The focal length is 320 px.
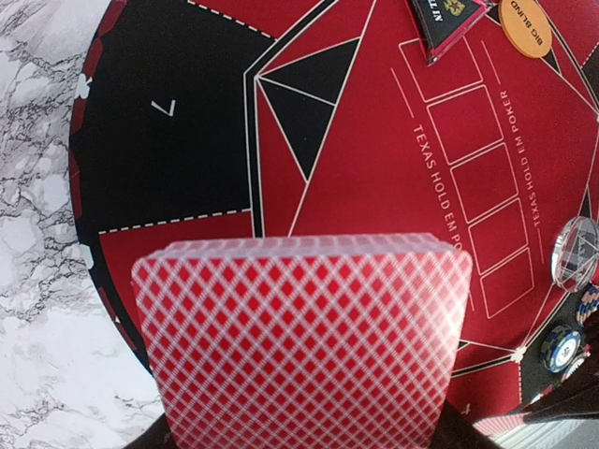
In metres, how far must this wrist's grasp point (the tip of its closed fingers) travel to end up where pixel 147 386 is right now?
0.146

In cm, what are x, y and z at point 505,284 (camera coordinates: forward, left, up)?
(18.5, -13.7, -3.7)

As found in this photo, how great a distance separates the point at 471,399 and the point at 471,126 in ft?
0.678

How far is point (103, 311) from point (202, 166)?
0.109 meters

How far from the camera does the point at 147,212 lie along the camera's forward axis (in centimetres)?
15.2

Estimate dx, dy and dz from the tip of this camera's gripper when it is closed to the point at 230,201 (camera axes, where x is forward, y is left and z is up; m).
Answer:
(0.062, 0.038, 0.068)

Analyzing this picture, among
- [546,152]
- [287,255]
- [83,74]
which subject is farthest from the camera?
[546,152]

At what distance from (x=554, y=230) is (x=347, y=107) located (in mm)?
174

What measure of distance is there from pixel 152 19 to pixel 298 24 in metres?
0.079

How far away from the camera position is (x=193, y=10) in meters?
0.130

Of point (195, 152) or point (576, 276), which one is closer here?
point (195, 152)

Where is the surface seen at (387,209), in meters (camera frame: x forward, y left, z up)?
(0.164, -0.044, 0.012)

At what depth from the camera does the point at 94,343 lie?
167 mm

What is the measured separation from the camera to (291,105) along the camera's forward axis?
0.485 ft

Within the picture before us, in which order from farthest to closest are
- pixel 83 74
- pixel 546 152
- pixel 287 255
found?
1. pixel 546 152
2. pixel 83 74
3. pixel 287 255

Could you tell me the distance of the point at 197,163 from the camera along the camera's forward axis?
5.88 inches

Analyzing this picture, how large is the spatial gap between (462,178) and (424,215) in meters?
0.033

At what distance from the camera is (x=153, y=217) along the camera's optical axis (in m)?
0.153

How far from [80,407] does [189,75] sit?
24.9 centimetres

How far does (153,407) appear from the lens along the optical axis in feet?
0.595

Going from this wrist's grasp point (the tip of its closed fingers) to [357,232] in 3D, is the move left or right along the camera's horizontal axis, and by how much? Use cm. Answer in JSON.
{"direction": "right", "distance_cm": 2.7}

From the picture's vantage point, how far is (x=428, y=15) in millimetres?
138

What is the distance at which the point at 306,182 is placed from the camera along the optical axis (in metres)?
0.157

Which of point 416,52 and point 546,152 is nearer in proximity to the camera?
point 416,52

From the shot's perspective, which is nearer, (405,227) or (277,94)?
(277,94)

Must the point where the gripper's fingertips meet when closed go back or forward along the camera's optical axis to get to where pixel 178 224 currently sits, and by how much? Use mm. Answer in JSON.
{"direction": "forward", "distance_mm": 62}

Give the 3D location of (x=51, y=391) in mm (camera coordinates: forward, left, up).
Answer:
(173, 203, -128)
